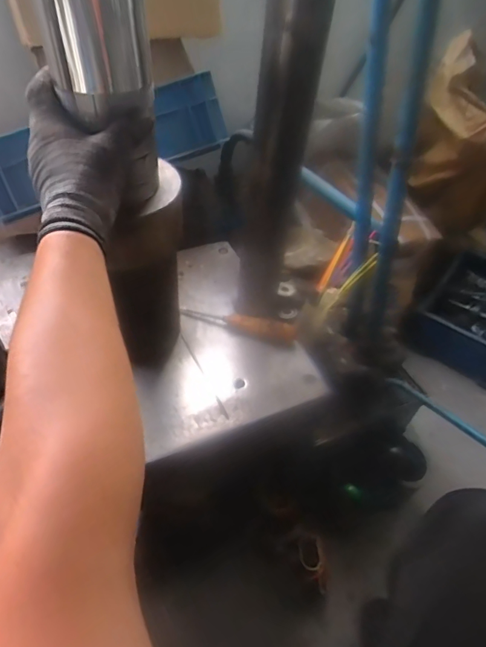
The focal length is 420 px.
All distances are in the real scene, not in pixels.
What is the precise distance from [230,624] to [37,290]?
71.7 centimetres

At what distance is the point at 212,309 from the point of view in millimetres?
709

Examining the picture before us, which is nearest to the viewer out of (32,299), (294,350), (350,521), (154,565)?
(32,299)

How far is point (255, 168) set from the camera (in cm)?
52.0

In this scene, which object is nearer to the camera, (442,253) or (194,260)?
(194,260)

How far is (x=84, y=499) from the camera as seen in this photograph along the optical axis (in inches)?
7.91

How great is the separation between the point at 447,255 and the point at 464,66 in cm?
52.5

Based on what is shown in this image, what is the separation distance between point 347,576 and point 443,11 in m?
1.648

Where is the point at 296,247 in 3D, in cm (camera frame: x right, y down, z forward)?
(11.6, -16.6, 91.8)

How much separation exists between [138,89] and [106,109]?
3.9cm

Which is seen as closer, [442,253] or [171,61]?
[171,61]

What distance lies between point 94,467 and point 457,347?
45.75 inches

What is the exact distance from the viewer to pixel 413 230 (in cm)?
111.5

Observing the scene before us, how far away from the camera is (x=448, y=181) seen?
1.153 meters

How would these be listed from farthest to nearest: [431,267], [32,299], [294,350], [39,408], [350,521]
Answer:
[431,267]
[350,521]
[294,350]
[32,299]
[39,408]

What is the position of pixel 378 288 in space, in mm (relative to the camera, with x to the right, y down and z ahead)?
(224, -58, 701)

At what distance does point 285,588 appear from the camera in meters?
0.792

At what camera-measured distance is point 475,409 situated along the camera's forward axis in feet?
3.832

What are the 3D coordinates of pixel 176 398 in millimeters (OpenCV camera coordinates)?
(-94, 106, 592)

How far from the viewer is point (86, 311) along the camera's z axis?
0.292 meters

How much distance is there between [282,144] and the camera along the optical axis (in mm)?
487

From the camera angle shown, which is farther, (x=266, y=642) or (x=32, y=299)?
(x=266, y=642)

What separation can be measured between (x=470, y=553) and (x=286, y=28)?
590 mm
